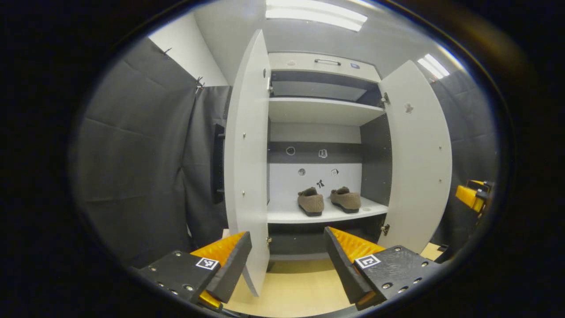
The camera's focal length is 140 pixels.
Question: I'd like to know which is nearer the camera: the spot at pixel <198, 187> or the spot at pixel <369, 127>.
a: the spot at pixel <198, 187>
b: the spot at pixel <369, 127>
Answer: b

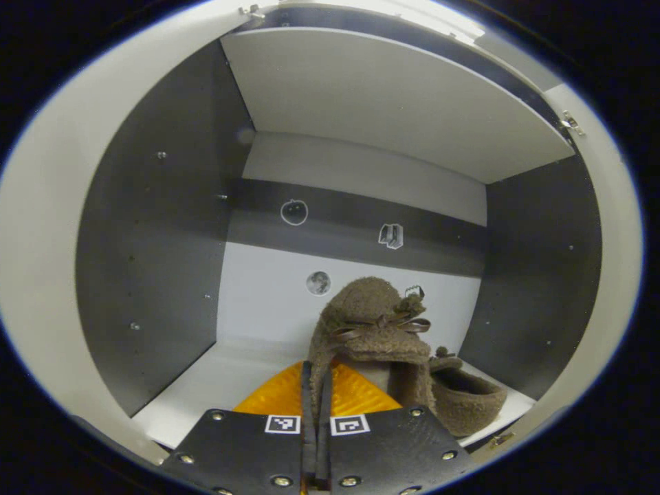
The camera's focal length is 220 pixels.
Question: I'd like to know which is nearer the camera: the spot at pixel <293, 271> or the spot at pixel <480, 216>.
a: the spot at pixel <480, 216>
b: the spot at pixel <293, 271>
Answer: b

